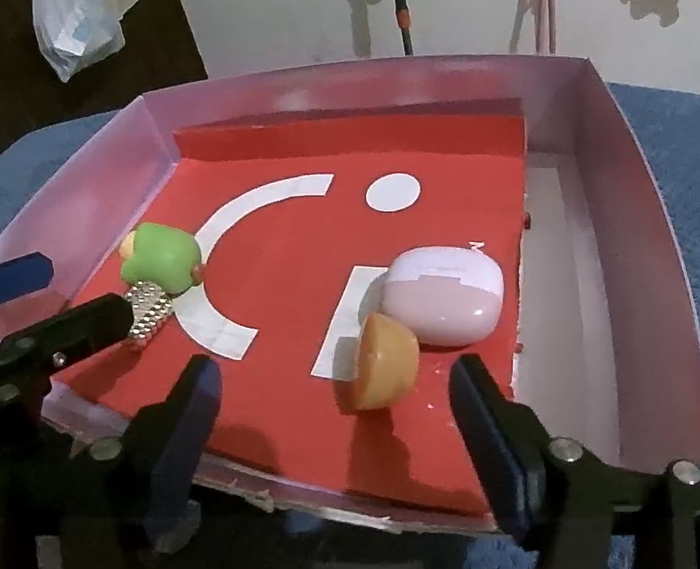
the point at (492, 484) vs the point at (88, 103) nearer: The point at (492, 484)
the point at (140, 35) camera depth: 985 mm
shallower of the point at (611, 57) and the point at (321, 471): The point at (321, 471)
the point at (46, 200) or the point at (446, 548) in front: The point at (446, 548)
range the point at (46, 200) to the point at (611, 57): 1316 mm
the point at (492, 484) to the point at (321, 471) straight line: 91 mm
